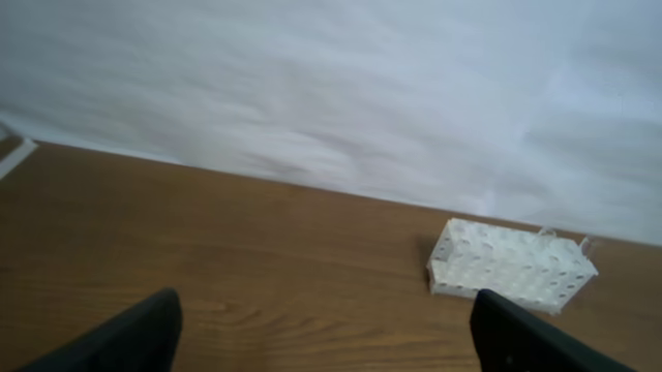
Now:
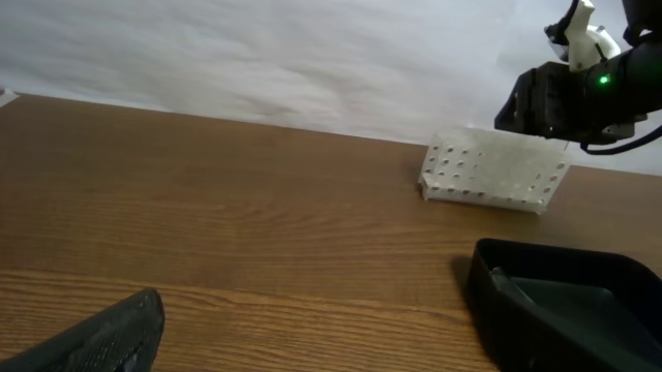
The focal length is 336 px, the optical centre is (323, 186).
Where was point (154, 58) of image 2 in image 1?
[166, 116]
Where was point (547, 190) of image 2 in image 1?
[563, 296]
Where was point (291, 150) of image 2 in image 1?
[299, 219]
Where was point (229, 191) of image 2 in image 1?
[232, 282]
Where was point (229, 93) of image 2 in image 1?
[240, 152]
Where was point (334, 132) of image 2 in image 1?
[346, 193]
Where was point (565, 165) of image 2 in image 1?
[584, 276]
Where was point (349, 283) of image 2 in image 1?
out of view
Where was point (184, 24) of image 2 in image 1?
[196, 87]
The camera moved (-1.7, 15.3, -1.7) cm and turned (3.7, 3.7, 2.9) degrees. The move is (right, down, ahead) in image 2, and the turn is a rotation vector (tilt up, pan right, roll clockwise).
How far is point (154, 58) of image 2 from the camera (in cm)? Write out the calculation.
Match in image 1: (166, 116)
Lens distortion: small
Corrected for the turn = (166, 116) rotated by (-3.7, -3.7, -2.9) degrees = (138, 145)
Shift in y = 145 − 58 = 87 px
Pixels from centre = 145 − 186 = -41 px
Depth = (focal length × move down − pixels from centre × move ahead) / shift = (336 × 15.3 − (-41) × (-1.7)) / 87 = (5140.8 − 69.7) / 87 = 5071.1 / 87 = 58.3 cm
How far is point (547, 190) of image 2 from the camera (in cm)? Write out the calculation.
Match in image 1: (563, 296)
Lens distortion: small
Corrected for the turn = (563, 296) rotated by (-3.7, -3.7, -2.9) degrees = (542, 304)
Shift in y = 304 − 190 = 114 px
Pixels from centre = 304 − 186 = 118 px
Depth = (focal length × move down − pixels from centre × move ahead) / shift = (336 × 15.3 − 118 × (-1.7)) / 114 = (5140.8 − (-200.6)) / 114 = 5341.4 / 114 = 46.9 cm
